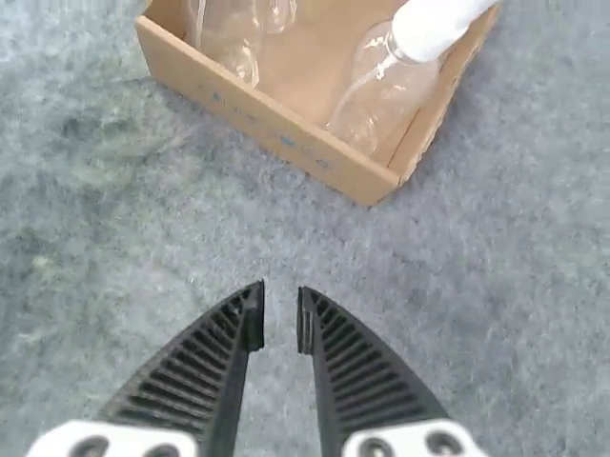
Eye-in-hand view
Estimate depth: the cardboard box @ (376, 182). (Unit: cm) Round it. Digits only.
23
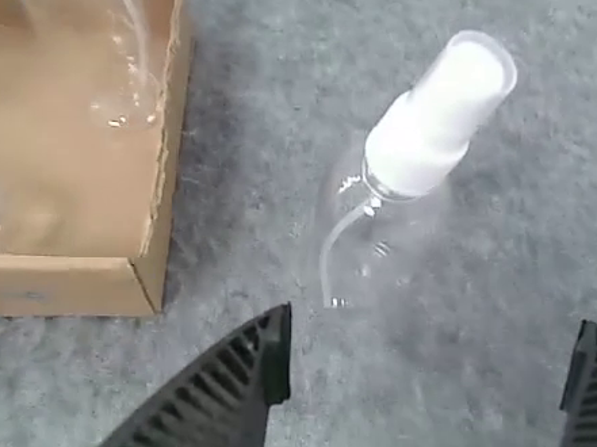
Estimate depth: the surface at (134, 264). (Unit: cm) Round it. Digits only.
21
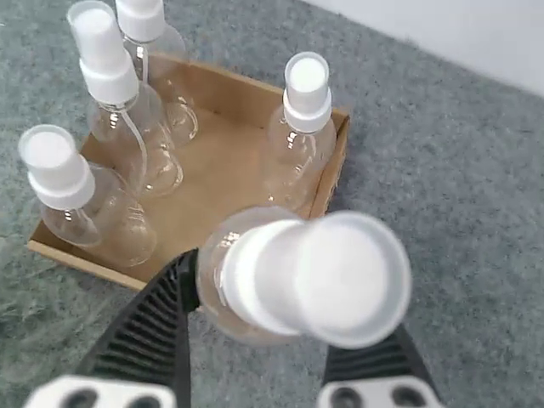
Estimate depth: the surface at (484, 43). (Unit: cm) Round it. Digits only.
33
